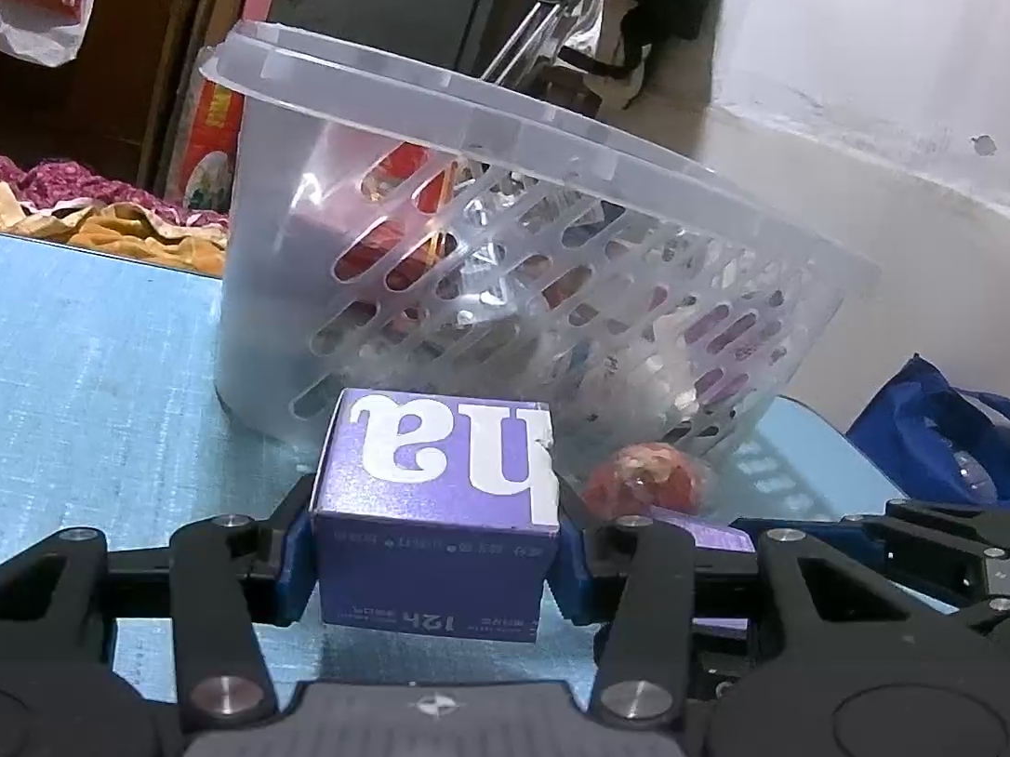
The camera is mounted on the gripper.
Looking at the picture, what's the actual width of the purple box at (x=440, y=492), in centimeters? 4.4 centimeters
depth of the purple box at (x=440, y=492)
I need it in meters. 0.125 meters
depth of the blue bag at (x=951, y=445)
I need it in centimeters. 61.1 centimeters
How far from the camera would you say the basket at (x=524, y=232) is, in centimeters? 21.1 centimeters
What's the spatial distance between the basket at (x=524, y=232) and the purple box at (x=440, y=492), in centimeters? 10.8 centimeters
